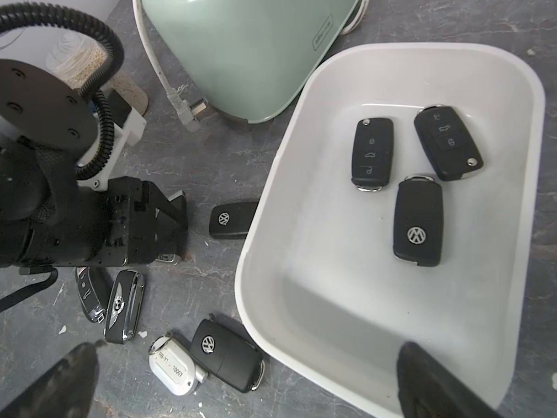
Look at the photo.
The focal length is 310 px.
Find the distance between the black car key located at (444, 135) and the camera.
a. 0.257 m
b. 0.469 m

a. 0.257 m

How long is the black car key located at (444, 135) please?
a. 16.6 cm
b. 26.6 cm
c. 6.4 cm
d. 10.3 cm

c. 6.4 cm

